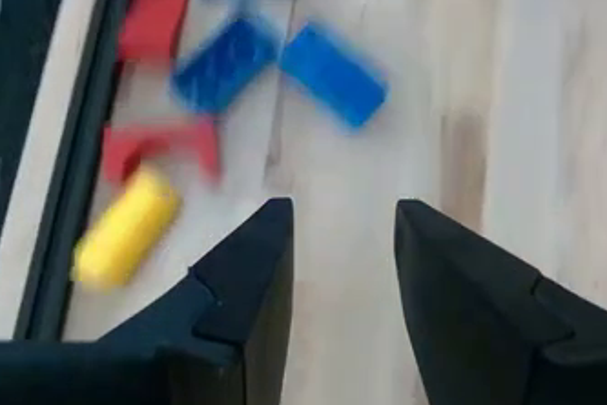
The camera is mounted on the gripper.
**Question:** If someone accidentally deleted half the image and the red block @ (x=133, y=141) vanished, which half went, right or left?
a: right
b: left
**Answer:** b

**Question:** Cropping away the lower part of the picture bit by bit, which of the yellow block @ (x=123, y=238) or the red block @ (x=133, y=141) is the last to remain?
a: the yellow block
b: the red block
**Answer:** b

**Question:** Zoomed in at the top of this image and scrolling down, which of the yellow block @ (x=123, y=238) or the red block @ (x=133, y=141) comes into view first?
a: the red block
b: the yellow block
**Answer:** a

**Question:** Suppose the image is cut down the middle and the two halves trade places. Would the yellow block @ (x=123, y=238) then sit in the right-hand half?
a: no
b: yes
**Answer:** b

